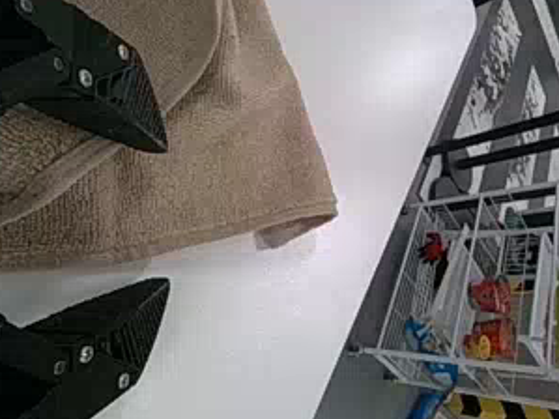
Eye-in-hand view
[request] Depth reading at pixel (43, 229) (centimetres)?
[reply] 18.4 cm.
[request] When you look at this picture and think about how far things are from the camera, which would you say is nearer, pixel (0, 182) or pixel (167, 195)?
[reply] Pixel (0, 182).
[request] Which is nearer in depth, pixel (371, 360) or pixel (32, 384)?
[reply] Pixel (32, 384).
[request] what depth is pixel (423, 410) at
In centimetres, please.
[reply] 161.4 cm.
